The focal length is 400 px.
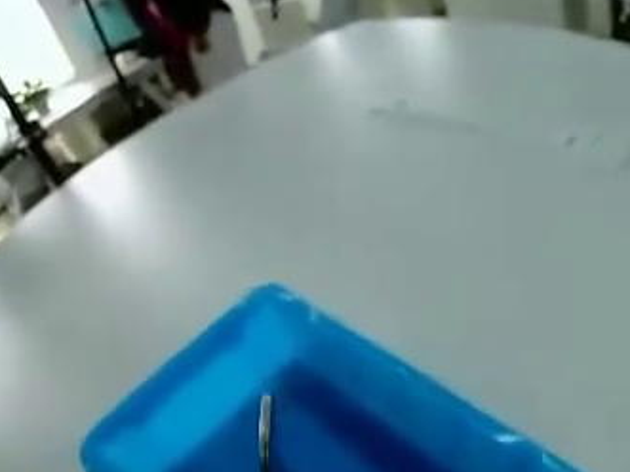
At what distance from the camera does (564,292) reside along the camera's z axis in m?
0.21

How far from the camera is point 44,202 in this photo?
1.907 feet

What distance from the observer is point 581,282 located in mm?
210

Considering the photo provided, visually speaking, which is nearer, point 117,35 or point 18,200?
point 117,35

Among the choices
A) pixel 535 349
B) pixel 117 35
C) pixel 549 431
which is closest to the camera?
pixel 549 431

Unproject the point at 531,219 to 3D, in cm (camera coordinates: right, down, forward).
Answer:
(15.7, -1.6, 26.2)

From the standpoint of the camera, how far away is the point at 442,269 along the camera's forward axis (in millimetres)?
247

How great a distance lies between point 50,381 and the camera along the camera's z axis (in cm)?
24.8

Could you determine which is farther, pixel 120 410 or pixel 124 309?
pixel 124 309

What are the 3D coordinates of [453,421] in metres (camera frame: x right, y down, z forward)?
(0.051, 0.063, 0.126)

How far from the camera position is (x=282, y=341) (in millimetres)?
201

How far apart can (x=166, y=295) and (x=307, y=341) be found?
15.3 cm

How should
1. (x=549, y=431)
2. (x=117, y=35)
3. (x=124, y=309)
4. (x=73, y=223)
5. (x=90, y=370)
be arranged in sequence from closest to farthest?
(x=549, y=431) < (x=90, y=370) < (x=124, y=309) < (x=73, y=223) < (x=117, y=35)

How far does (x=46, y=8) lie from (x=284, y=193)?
3771 mm

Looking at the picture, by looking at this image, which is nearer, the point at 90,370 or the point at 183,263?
the point at 90,370

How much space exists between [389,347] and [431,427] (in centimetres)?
7.4

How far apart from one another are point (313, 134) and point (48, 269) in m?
0.34

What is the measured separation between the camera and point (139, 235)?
378 millimetres

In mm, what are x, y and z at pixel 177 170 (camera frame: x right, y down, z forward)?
(-168, -85, 479)

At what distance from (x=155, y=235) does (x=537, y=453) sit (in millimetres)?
358

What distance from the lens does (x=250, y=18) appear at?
10.196ft

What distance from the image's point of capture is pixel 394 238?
0.922 feet

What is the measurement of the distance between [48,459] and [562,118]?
0.55 meters
